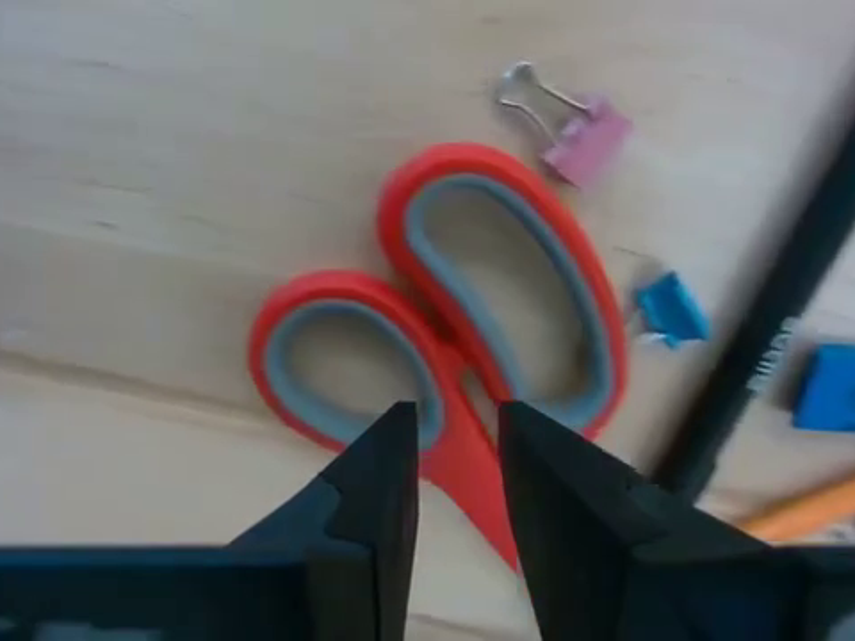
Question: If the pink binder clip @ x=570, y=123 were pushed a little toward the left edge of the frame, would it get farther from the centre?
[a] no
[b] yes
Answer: a

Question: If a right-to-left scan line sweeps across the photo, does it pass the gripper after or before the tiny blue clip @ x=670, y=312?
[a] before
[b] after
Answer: b

